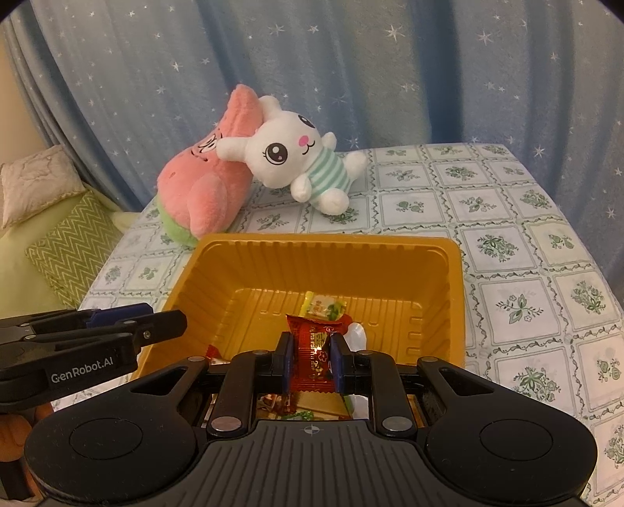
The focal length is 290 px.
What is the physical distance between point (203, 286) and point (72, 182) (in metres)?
1.156

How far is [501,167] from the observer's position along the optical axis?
1.292 feet

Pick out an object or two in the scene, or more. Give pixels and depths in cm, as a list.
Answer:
- red foil-wrapped candy [312,351]: 13.8 cm

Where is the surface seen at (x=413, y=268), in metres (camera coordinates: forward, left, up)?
(0.253, -0.092, 0.002)

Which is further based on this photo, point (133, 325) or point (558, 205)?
point (558, 205)

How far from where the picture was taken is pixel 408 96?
1.396 ft

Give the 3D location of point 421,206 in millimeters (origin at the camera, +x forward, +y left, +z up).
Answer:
(372, -149, 86)

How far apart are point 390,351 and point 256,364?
0.190 metres

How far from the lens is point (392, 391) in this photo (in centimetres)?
7.1

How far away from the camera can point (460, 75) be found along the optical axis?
1.381 feet

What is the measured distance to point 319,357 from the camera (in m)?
0.135

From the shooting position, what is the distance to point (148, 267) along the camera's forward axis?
429 millimetres

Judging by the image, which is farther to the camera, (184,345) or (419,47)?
(419,47)

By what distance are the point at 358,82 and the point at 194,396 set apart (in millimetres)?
590

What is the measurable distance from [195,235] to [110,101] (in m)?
0.903

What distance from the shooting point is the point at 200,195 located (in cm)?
33.4

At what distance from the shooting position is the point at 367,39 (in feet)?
1.250

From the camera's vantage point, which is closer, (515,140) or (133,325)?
(133,325)
